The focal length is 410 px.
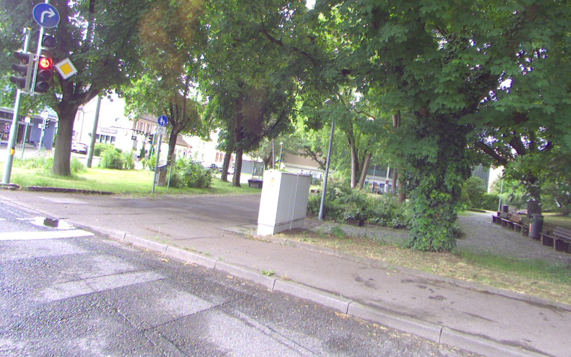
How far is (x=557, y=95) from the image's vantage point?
577cm

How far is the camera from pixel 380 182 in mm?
68318

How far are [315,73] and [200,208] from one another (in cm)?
602

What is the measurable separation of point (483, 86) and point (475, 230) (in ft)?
39.4

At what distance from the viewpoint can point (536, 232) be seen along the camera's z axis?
17175 millimetres

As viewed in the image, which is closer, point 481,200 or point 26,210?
point 26,210

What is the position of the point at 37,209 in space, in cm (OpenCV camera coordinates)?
(-505, 60, 849)

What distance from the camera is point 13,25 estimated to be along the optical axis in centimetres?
1565

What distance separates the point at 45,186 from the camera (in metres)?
11.8

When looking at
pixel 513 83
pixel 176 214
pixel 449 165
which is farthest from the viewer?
pixel 176 214

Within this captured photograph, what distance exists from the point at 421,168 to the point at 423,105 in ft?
6.08

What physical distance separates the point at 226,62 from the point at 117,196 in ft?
18.2

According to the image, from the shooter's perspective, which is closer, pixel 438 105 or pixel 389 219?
pixel 438 105

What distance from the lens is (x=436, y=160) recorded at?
7218 millimetres

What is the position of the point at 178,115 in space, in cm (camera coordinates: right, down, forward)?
(-808, -462, 3090)

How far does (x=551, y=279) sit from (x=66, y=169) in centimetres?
1607

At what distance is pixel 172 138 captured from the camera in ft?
102

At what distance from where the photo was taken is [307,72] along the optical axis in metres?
9.77

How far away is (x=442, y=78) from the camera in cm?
601

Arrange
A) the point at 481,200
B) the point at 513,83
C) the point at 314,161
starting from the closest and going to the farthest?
the point at 513,83
the point at 481,200
the point at 314,161

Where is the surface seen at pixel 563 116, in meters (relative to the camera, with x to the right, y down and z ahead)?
(4.26, -0.91, 6.04)

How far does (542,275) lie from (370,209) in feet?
26.6

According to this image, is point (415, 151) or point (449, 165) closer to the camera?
point (415, 151)
